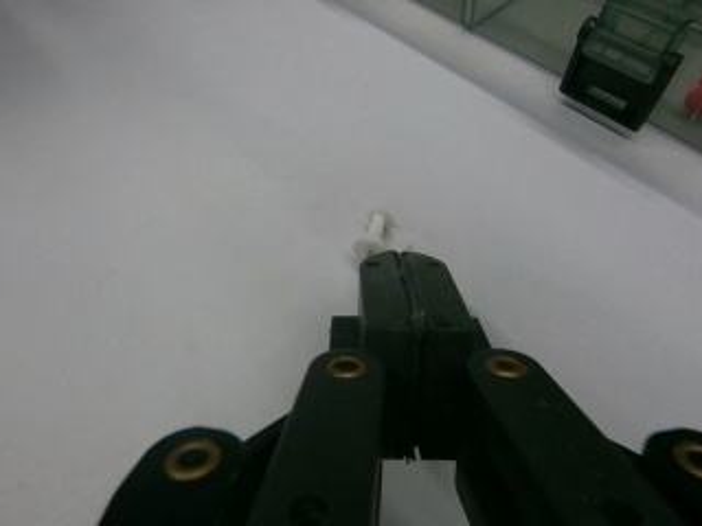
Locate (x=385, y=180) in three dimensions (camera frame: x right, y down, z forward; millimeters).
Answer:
(10, -24, 139)

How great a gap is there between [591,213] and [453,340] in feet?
0.26

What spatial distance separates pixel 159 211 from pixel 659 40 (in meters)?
0.14

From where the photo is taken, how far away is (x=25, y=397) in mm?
113

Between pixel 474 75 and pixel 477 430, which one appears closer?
pixel 477 430

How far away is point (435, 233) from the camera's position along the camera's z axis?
5.07 inches

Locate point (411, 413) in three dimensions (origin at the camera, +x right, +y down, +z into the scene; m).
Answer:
(0.010, 0.024, 0.076)

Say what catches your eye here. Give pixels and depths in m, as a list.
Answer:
- black latch (621, 73): 0.130 m
- small white push pin (374, 233): 0.124 m

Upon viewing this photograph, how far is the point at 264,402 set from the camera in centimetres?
10.8

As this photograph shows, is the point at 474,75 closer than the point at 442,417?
No

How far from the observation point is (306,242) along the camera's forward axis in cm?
13.0

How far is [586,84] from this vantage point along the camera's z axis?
14.0 centimetres

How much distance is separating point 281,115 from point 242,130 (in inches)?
0.55

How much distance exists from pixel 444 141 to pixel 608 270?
6.0cm

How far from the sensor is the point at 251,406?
0.11 m

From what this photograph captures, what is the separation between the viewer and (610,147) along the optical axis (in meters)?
0.14

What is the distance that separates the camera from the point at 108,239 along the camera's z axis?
135mm
